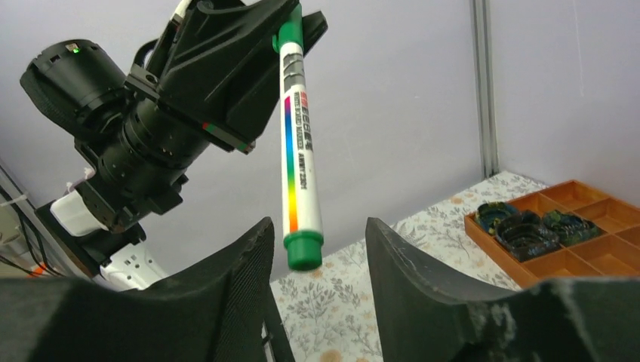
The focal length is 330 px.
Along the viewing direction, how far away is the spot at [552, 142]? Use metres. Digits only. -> 0.731
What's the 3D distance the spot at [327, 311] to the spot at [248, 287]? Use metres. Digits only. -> 0.588
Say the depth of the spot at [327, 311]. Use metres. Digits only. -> 0.639
